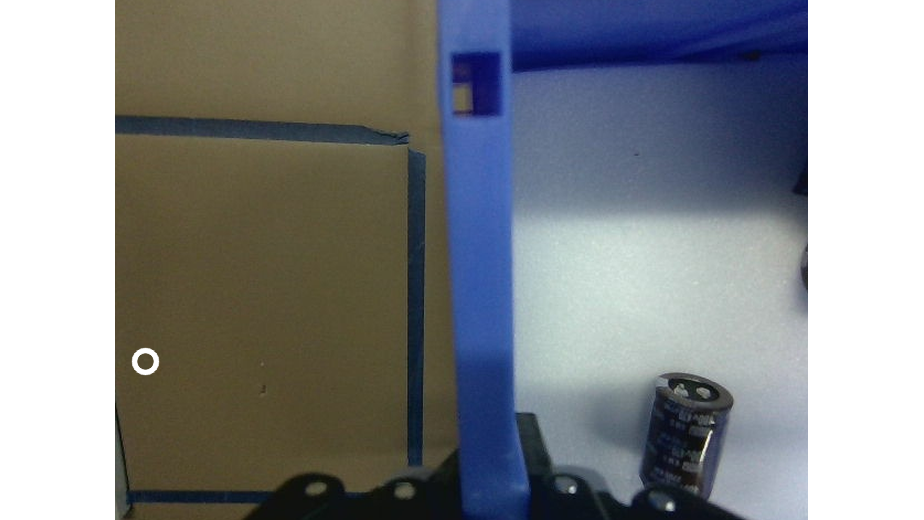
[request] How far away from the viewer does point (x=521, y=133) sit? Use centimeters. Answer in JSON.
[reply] {"value_cm": 28.6}
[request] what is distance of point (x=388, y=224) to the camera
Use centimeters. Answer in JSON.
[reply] {"value_cm": 29.8}
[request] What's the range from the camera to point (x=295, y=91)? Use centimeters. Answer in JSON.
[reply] {"value_cm": 27.7}
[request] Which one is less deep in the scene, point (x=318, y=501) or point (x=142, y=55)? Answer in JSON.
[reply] {"value": "point (x=318, y=501)"}
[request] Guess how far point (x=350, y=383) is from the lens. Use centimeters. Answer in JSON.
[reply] {"value_cm": 32.3}
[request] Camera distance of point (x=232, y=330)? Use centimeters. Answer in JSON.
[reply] {"value_cm": 31.2}
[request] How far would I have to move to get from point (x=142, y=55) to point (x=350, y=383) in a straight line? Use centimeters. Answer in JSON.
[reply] {"value_cm": 21.7}
